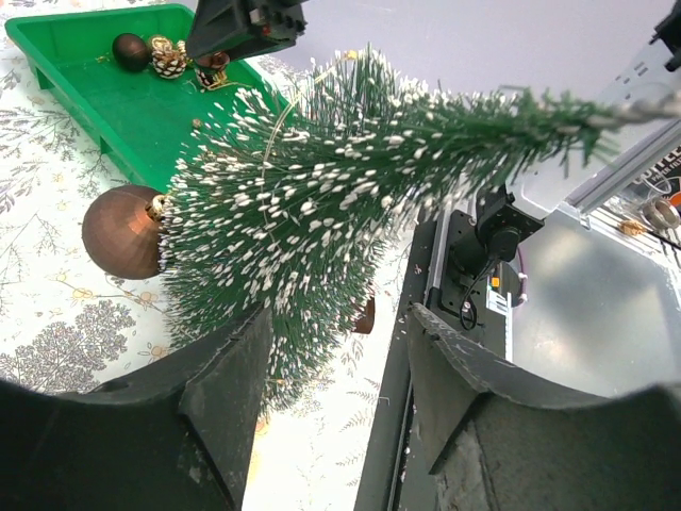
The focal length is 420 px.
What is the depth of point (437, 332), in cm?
11.1
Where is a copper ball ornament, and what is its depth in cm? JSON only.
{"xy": [121, 223], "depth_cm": 20.1}
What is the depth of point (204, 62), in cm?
40.2
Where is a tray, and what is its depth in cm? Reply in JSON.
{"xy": [138, 114], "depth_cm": 55.2}
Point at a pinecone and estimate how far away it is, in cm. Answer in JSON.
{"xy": [168, 64], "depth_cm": 59.3}
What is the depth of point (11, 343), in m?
0.36
